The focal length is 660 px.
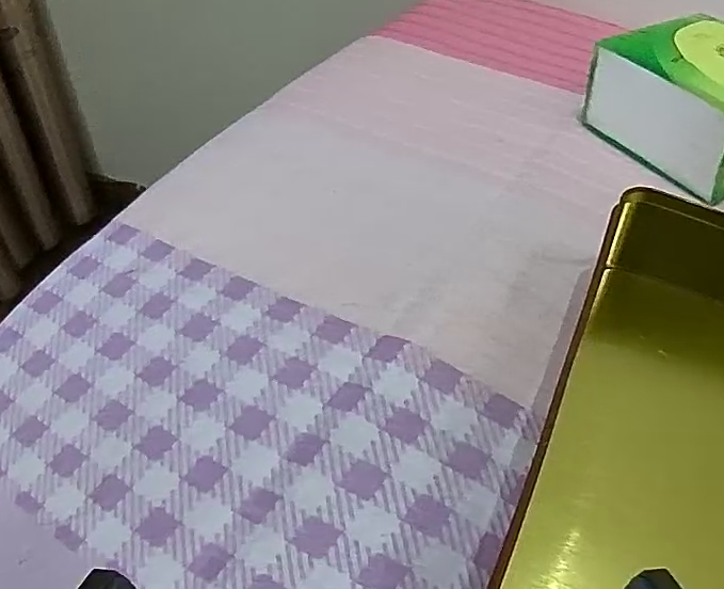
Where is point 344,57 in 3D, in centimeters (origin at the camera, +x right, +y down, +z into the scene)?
(-1.3, -17.0, 44.9)

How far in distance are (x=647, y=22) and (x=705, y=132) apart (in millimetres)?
226

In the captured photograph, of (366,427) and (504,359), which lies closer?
(366,427)

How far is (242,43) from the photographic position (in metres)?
0.743

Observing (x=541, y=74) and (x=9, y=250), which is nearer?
(x=541, y=74)

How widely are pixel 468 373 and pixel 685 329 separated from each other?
101 mm

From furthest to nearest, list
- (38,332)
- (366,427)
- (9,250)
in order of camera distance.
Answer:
(9,250)
(38,332)
(366,427)

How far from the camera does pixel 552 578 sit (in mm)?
191

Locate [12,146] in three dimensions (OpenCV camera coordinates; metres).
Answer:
(-0.553, -0.253, 0.929)

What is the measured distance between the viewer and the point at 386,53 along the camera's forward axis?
449 mm

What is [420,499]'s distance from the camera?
0.700ft

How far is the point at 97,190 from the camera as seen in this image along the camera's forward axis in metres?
1.136

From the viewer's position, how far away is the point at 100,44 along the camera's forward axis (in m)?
0.880

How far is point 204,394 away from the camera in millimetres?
251

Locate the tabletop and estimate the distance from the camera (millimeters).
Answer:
(278, 184), 343 millimeters

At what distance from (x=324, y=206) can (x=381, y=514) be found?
16.7 centimetres

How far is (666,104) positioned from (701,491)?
0.699ft

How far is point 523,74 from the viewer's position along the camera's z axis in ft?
1.396
